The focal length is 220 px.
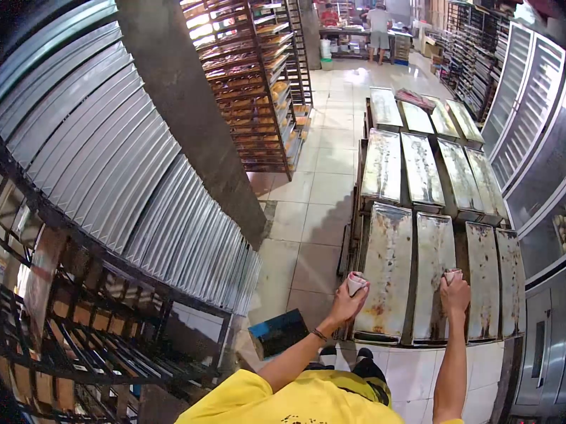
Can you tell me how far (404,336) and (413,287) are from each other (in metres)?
0.15

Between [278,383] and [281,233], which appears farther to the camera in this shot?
[281,233]

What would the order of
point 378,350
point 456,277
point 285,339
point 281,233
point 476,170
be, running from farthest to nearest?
point 281,233, point 285,339, point 378,350, point 476,170, point 456,277

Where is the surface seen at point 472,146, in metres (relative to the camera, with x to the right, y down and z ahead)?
(0.948, -0.342, 0.744)

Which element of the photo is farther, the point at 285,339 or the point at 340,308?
the point at 285,339

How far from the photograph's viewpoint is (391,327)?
467 mm

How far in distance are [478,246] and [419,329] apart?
363 mm

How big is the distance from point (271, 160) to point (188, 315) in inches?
65.22

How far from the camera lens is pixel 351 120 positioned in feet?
8.27

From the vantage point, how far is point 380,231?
0.62 metres

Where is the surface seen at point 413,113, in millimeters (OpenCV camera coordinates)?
(678, -528, 909)

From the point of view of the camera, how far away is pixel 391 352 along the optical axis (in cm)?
113.3

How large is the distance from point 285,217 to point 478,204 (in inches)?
61.81

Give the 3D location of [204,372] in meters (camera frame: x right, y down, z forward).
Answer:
(-0.562, 1.114, 1.142)

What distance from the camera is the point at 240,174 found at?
133.3cm

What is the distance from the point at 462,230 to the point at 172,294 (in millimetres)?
2049

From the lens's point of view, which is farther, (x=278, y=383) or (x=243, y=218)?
(x=243, y=218)

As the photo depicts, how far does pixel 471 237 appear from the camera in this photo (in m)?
0.53

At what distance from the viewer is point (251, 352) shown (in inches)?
52.80

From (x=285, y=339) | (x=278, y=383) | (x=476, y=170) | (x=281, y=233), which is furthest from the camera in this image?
(x=281, y=233)

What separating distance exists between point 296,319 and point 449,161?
1340 millimetres

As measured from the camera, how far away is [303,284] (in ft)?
5.02

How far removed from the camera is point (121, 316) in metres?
1.21
